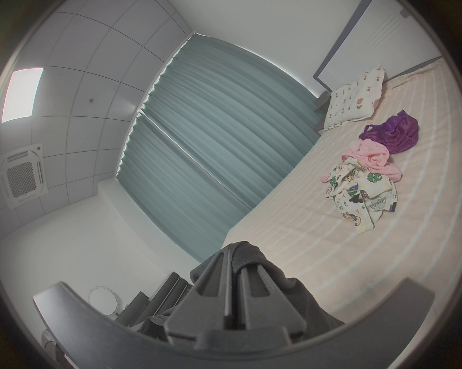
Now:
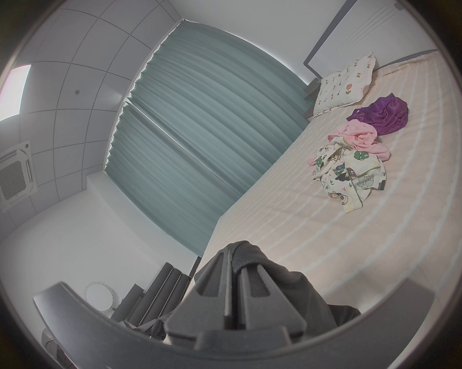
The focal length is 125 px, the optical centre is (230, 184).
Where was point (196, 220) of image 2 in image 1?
[205, 231]
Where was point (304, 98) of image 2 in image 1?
[314, 111]
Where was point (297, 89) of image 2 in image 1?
[307, 102]
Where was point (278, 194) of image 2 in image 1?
[291, 210]
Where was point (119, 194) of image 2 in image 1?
[130, 201]
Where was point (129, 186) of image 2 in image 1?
[140, 194]
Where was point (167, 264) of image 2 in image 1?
[173, 273]
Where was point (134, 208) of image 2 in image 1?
[144, 216]
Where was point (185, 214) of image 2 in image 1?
[194, 225]
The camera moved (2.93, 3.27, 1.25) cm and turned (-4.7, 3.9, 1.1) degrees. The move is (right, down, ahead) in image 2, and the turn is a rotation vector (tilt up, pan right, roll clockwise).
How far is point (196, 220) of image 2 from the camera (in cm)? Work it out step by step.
Same point in image 1: (205, 231)
Lens distortion: small
Without the rotation = (205, 231) rotated by (4.7, -3.9, -1.1) degrees = (198, 221)
Disparity in x = 198 - 196 = 2 px, too small to triangulate
Depth ≈ 205.6 cm
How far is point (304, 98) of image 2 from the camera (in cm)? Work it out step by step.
Same point in image 1: (314, 111)
Lens distortion: too large to triangulate
Depth ≈ 125.0 cm
